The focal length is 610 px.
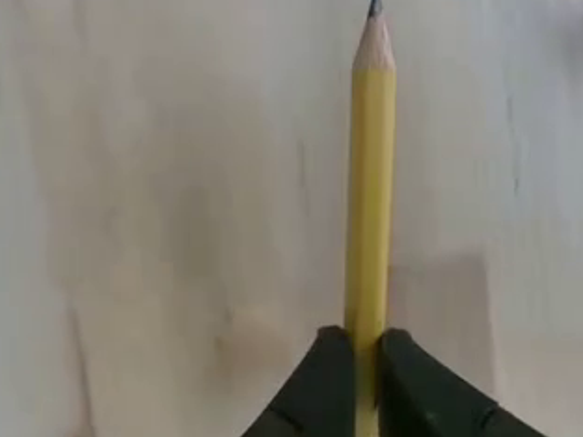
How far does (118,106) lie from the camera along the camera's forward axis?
12.4 cm

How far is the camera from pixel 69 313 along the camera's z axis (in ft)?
0.42

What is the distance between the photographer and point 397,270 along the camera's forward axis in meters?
0.13

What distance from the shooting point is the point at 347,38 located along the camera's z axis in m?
0.12

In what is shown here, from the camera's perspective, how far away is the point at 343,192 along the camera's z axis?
0.410 ft

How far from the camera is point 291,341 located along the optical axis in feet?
0.42

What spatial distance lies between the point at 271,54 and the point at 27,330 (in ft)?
0.25

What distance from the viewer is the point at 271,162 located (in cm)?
12.4

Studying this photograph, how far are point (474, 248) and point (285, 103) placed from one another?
0.05 metres

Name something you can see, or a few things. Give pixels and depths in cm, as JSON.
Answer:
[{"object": "yellow wooden pencil", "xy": [369, 183], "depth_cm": 9.7}]

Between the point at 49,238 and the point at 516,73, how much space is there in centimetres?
10.1

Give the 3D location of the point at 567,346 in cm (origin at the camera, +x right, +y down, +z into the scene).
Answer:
(6.0, 2.8, 12.8)

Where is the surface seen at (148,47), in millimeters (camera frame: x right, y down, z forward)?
(-28, -34, 122)

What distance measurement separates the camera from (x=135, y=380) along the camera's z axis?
12.9cm

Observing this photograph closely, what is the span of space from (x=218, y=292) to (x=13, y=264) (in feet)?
0.14
